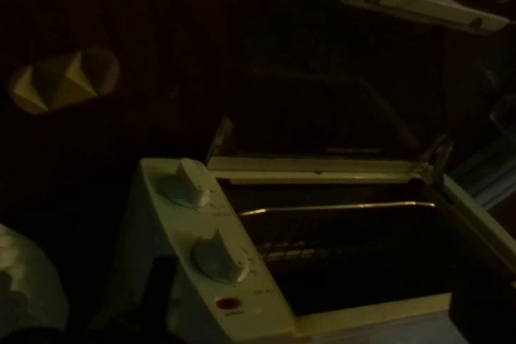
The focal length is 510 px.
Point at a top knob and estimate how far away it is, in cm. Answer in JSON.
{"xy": [191, 188], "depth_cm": 38.6}
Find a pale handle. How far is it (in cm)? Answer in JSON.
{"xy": [422, 3], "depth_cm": 38.4}
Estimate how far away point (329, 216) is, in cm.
53.0
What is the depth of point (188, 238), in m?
0.360
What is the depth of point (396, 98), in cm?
51.2
